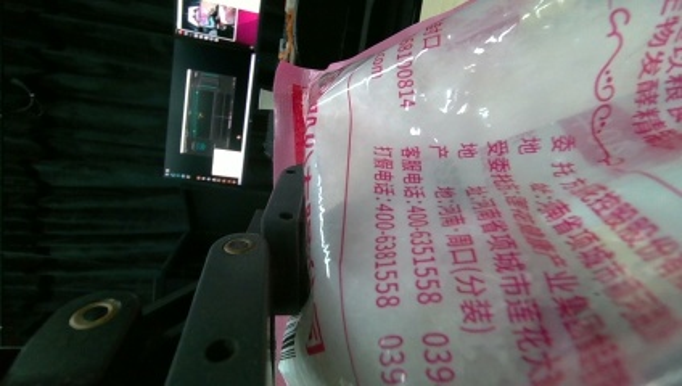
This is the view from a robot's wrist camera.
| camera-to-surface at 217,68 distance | 1.43 m. |
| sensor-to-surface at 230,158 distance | 1.48 m. |
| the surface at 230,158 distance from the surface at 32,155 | 0.98 m. |
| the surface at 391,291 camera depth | 0.08 m. |
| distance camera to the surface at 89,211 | 1.68 m. |
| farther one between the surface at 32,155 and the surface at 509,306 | The surface at 32,155. |
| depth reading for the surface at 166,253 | 1.75 m. |
